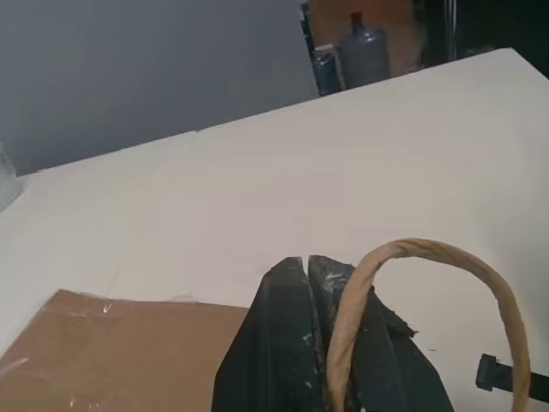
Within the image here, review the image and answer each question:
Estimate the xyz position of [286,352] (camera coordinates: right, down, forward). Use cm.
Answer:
(0.2, 2.0, 6.2)

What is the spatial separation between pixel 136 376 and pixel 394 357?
24.1cm

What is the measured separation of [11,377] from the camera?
30.3 centimetres

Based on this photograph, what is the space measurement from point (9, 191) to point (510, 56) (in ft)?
2.10

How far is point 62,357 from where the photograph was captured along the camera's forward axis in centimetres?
30.5

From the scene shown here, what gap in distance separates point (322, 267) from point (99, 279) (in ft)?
1.10

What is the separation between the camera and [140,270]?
0.37 m

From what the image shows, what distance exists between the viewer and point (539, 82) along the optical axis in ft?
1.45

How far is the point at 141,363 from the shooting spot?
27.8 centimetres

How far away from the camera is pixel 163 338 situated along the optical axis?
11.47 inches

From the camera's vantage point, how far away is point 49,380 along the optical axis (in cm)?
28.8

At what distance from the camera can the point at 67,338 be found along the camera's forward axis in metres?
0.32

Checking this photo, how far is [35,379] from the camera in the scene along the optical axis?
0.29 metres

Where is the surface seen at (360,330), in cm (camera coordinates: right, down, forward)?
(1.3, 1.8, 6.7)

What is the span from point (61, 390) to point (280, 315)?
0.870 feet

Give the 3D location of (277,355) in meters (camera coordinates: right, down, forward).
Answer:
(0.000, 0.020, 0.061)
